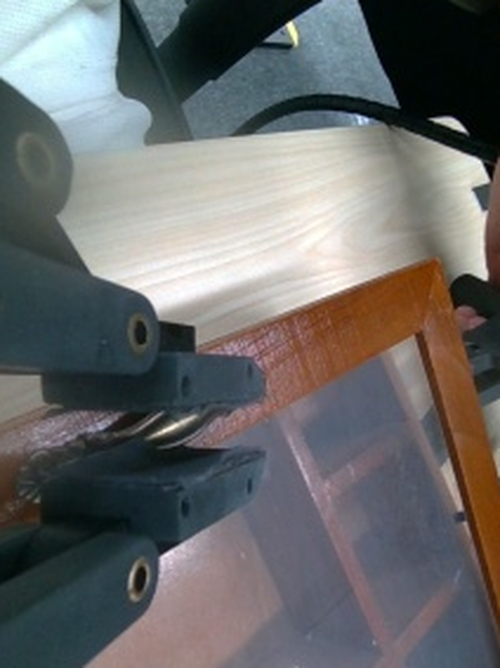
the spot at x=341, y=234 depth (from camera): 30.9cm
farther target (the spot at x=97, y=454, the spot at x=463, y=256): the spot at x=463, y=256
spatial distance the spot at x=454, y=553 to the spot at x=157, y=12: 132.5cm
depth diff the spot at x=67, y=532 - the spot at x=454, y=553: -14.2cm
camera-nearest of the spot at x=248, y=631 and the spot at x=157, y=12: the spot at x=248, y=631
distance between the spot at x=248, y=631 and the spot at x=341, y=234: 22.3cm
